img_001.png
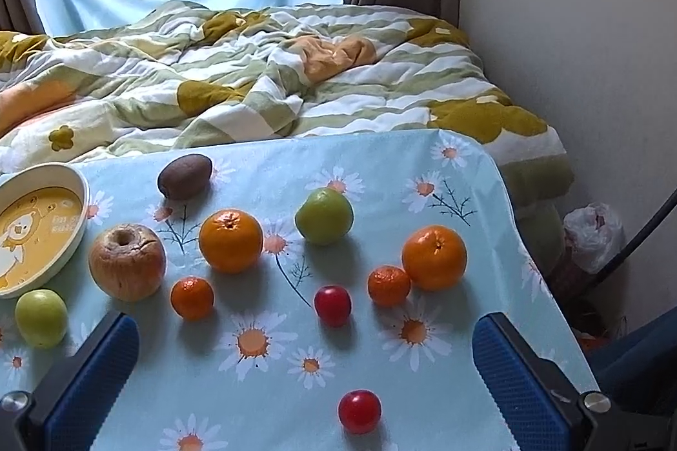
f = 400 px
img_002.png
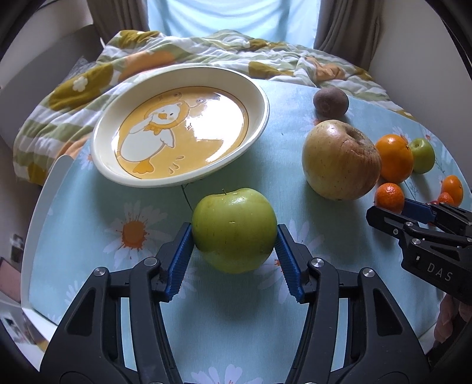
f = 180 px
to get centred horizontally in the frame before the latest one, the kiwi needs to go right.
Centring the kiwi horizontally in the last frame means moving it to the left.
